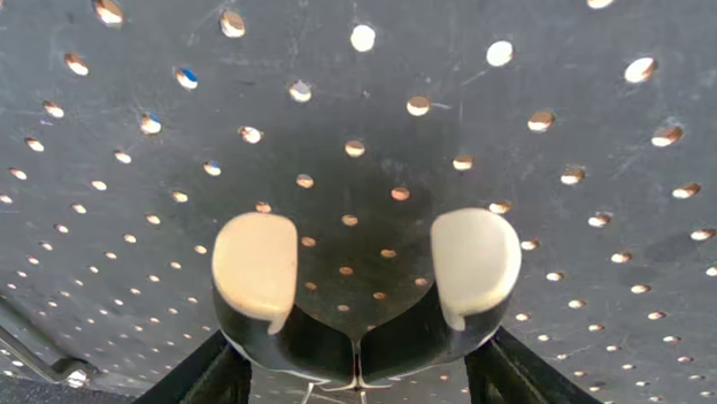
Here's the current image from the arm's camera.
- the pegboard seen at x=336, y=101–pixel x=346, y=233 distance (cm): 4.2
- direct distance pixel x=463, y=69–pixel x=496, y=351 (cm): 6.2
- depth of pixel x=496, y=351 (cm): 8.5
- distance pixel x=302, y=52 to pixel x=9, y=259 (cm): 16.7
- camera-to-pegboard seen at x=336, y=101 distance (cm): 7.9
